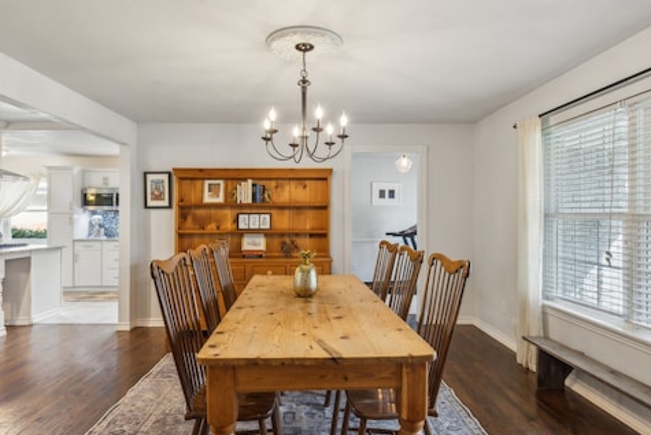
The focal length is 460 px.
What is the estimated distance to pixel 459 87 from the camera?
3942 mm

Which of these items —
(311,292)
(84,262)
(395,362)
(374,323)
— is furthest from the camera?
(84,262)

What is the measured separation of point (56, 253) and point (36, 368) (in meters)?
2.43

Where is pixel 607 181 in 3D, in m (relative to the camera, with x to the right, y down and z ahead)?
(1.93, -0.24, 3.22)

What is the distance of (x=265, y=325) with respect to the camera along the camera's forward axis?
205 centimetres

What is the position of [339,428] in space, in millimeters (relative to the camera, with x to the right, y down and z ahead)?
(79, 1258, 2708)

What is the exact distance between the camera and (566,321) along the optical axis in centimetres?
352

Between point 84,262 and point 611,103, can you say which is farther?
point 84,262

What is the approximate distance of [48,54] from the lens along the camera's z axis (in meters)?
3.05

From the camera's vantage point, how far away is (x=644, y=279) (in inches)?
112

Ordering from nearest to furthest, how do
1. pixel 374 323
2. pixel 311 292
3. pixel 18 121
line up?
pixel 374 323 < pixel 311 292 < pixel 18 121

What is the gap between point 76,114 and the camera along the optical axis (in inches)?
155

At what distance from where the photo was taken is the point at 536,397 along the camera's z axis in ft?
10.5

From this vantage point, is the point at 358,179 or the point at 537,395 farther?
the point at 358,179

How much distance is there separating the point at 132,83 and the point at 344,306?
263 centimetres

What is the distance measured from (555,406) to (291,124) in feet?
12.5

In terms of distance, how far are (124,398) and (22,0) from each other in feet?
8.07

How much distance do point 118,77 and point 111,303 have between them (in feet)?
13.4

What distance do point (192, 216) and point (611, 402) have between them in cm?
427

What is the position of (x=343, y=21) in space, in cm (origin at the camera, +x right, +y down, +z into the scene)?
(10, -109, 258)

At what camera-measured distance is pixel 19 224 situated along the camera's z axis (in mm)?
8005

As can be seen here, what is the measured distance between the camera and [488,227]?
503 cm

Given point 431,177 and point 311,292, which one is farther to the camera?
point 431,177
